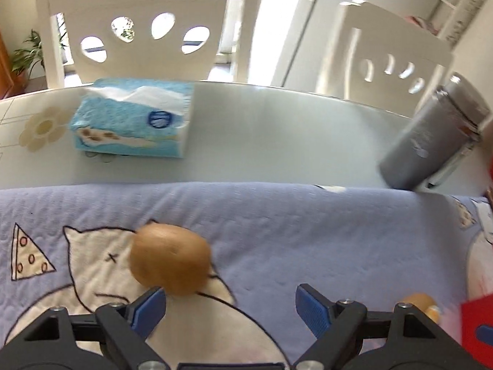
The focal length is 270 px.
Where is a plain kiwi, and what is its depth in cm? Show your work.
Location: (170, 257)
Opposite edges: (129, 251), (211, 268)
Span in pixels = √((211 − 129)² + (268 − 251)²) = 84 px
Real span ≈ 6.4 cm
Distance from the camera = focal length × real span / span in pixels = 270 × 6.4 / 84 = 20.6 cm
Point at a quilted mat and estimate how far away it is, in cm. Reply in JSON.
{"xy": [302, 231], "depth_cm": 25.8}
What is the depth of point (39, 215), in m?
0.215
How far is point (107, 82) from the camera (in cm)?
26.7
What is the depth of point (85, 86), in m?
0.340
